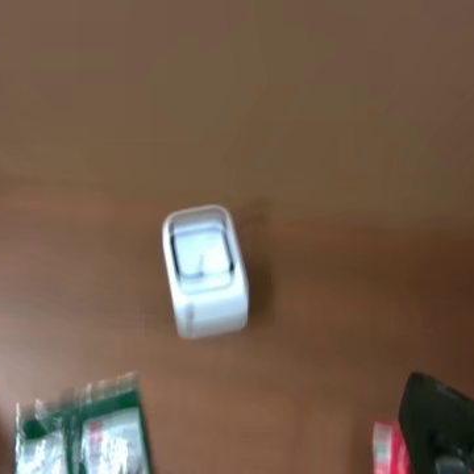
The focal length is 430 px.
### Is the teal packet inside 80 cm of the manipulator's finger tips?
yes

